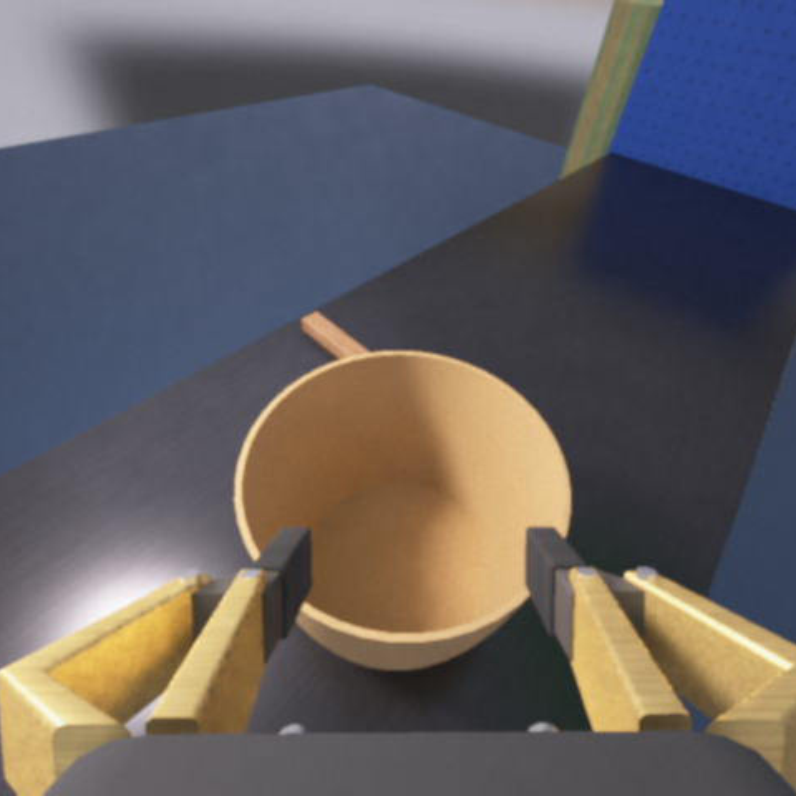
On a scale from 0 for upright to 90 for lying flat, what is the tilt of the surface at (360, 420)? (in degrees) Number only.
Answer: 5
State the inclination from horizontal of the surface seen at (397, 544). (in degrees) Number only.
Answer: 0
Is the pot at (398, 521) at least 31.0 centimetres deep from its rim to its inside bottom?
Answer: No
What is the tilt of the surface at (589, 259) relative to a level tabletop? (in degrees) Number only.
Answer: 0
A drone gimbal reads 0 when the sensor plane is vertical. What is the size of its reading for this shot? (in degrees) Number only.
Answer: 48
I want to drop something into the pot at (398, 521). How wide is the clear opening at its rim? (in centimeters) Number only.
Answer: 20.5
